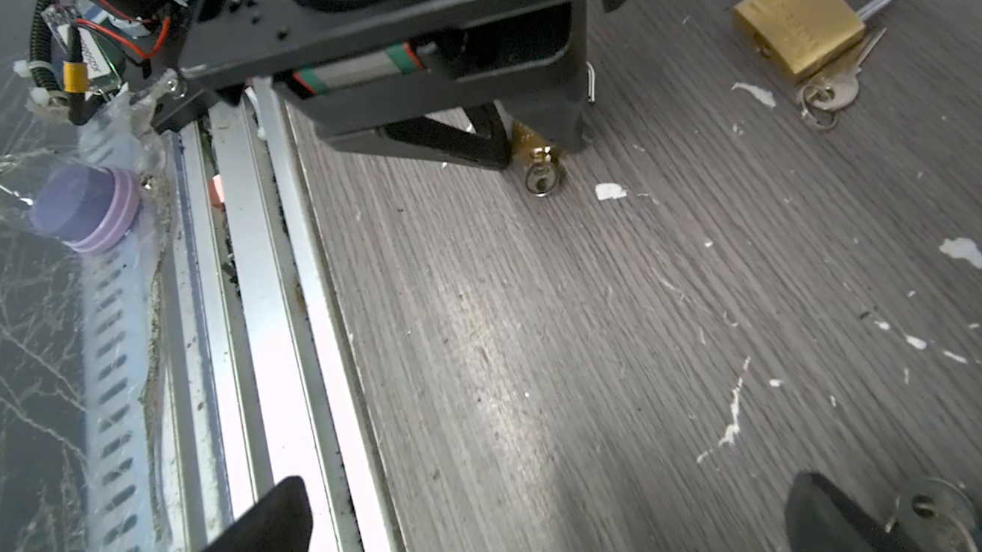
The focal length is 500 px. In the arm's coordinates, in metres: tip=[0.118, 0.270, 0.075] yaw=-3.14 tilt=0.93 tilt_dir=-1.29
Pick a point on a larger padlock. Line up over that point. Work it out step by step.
Larger padlock: pixel (799, 21)
Where the gripper would land: (623, 480)
Offset right in the picture ≈ 0.071 m
Offset up in the picture ≈ 0.132 m
Picture right, in the arm's axes = (cos(yaw), sin(yaw)) = (cos(-3.14), sin(-3.14)) = (-1.000, -0.002)
Picture up, in the arm's axes = (-sin(yaw), cos(yaw)) = (0.002, -1.000)
Move = offset right × picture right + offset up × picture up = 0.071 × (-1.000, -0.002) + 0.132 × (0.002, -1.000) = (-0.071, -0.132) m
New position = tip + move = (0.118, 0.270) + (-0.071, -0.132) = (0.047, 0.138) m
Distance to move = √((-0.071)² + (-0.132)²) = 0.150 m
Lined up before moving (within 0.02 m)? 0.150 ≥ 0.02, so no
